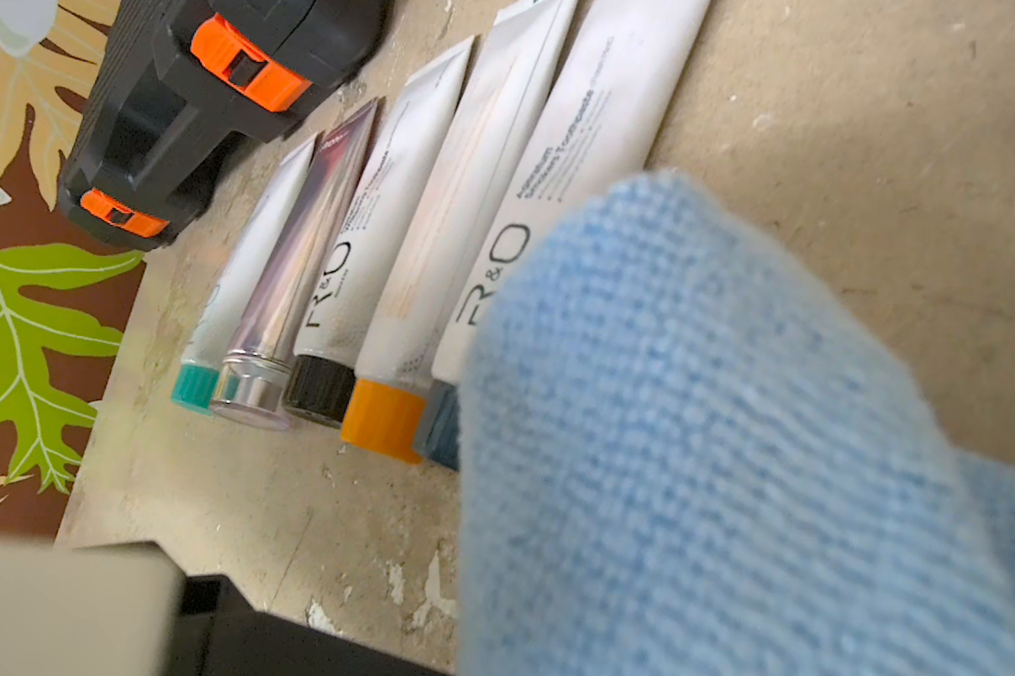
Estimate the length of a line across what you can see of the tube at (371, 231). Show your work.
Real size ~ 15.9 cm
Opposite edges: (304, 417), (434, 60)
Size in pixels = sqrt((434 - 304)**2 + (417 - 60)**2) = 380 px
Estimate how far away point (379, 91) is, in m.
0.295
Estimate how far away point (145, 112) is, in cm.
40.3
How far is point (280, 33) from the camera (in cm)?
28.3
